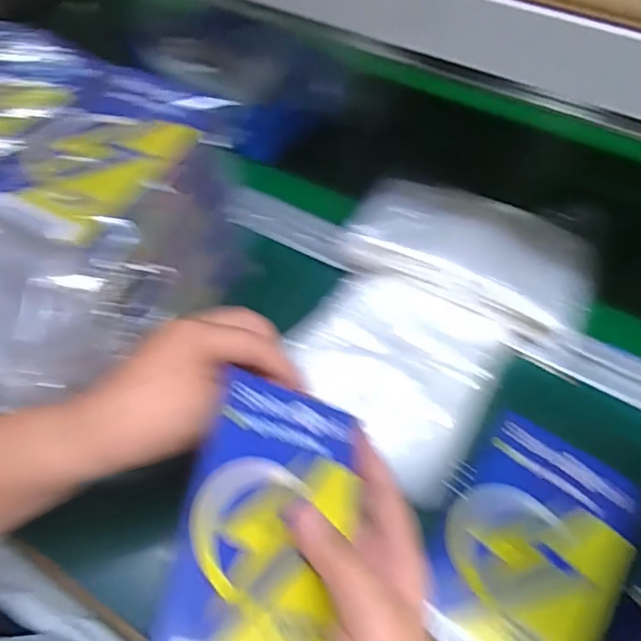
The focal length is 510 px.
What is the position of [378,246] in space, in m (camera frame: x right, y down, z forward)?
(0.045, -0.056, 0.396)

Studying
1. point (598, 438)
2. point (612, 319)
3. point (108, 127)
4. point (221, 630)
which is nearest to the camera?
point (221, 630)

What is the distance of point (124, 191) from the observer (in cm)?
27.4

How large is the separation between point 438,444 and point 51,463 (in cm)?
22.7

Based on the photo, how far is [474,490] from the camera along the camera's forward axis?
0.925 ft

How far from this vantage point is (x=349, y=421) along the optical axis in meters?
0.279

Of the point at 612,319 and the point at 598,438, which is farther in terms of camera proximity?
the point at 612,319

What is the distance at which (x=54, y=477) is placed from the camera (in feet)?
0.837

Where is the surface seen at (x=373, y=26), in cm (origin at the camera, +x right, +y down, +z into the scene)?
(3.3, -18.2, 32.0)

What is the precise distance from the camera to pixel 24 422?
0.262m

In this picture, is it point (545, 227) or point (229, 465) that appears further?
point (545, 227)

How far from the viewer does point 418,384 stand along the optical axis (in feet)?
1.172

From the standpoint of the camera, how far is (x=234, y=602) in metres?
0.210

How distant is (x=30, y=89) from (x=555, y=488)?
14.71 inches

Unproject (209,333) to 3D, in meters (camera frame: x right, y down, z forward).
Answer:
(-0.059, 0.007, 0.274)

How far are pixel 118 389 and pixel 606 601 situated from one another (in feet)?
0.859

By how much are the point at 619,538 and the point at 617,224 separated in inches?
11.09

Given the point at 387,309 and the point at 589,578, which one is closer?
the point at 589,578

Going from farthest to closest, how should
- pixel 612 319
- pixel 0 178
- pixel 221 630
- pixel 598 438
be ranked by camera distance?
1. pixel 612 319
2. pixel 598 438
3. pixel 0 178
4. pixel 221 630

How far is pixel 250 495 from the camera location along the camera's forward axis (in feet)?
0.771

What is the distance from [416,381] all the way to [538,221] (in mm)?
187

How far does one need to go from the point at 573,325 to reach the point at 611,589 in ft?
0.672

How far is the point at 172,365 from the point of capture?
0.259m
